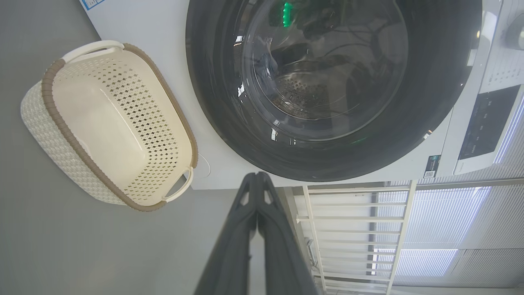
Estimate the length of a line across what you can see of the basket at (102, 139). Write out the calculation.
True size ≈ 22.5 cm
Edge pixels: (62, 170), (169, 89)
Size in pixels = √((169 − 62)² + (170 − 89)²) = 134 px
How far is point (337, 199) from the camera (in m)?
1.61
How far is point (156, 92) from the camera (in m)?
0.41
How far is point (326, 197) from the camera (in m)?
1.64
